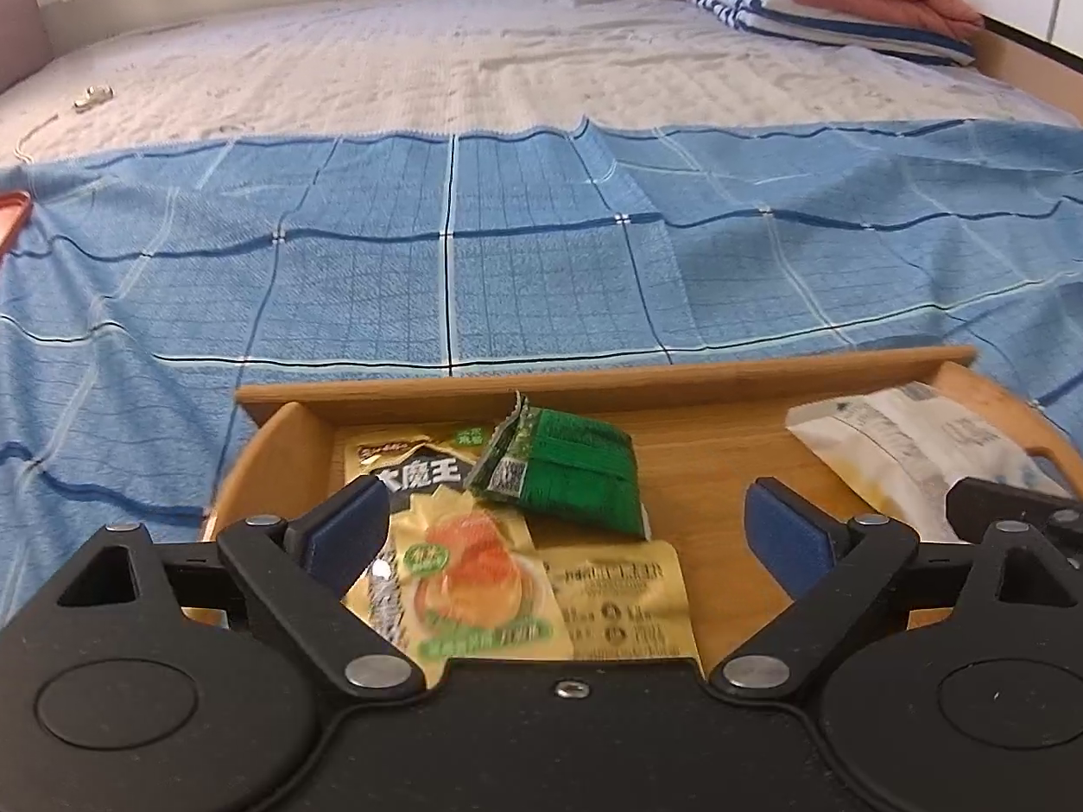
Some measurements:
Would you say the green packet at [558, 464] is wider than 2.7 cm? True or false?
true

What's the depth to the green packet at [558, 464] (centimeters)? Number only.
22.8

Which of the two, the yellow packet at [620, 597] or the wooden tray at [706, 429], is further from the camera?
wooden tray

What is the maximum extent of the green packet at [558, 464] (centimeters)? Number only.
5.7

